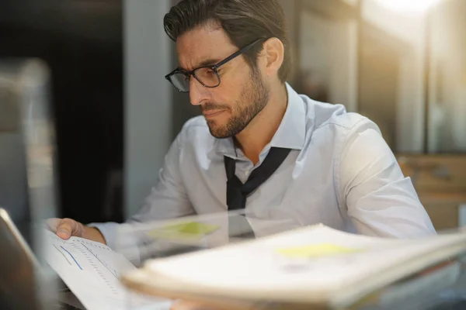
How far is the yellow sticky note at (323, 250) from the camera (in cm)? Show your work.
Endpoints: (276, 251), (359, 249)
Real span ≈ 10.8 cm
Span in pixels = √((359 − 276)² + (251 − 249)²) = 83 px
Focal length ≈ 510 px
Distance = focal length × real span / span in pixels = 510 × 10.8 / 83 = 66.4 cm
